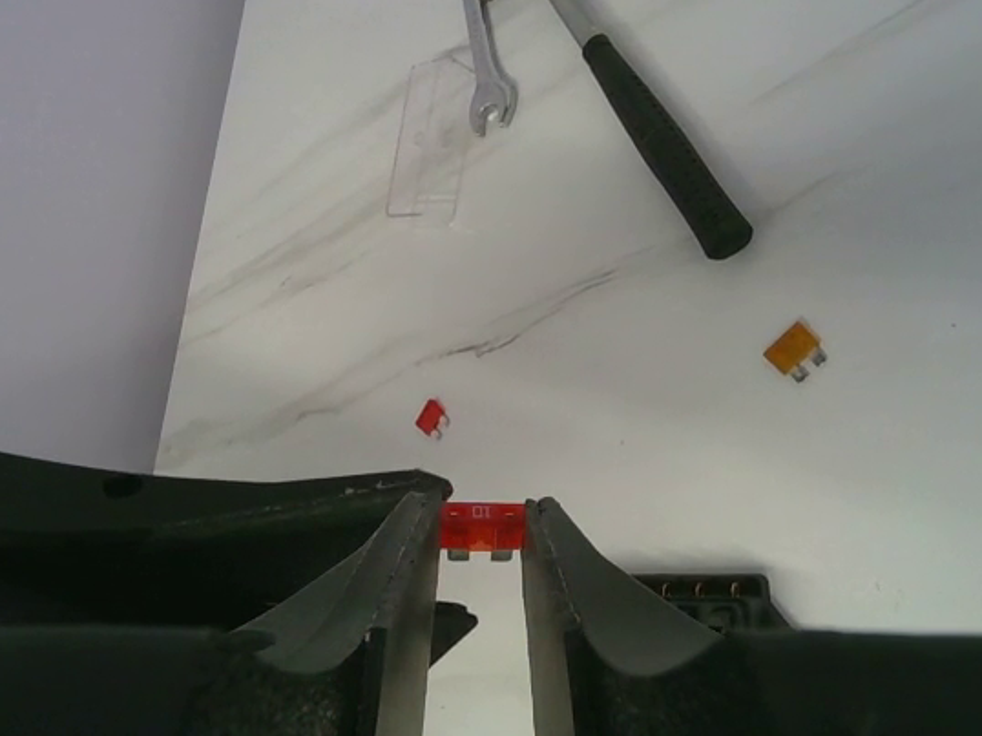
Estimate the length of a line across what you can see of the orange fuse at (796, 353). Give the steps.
True size ≈ 2.0 cm
Endpoints: (778, 372), (816, 334)
Size in the image = √((816 − 778)² + (372 − 334)²) = 54 px
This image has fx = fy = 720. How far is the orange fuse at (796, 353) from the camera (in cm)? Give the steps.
Distance from the camera = focal length × true size / size in the image = 720 × 2.0 / 54 = 26.7 cm
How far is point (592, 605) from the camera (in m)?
0.087
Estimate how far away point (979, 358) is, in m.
0.243
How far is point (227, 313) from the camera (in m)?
0.601
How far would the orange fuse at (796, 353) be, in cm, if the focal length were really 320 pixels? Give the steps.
Distance from the camera = focal length × true size / size in the image = 320 × 2.0 / 54 = 11.9 cm
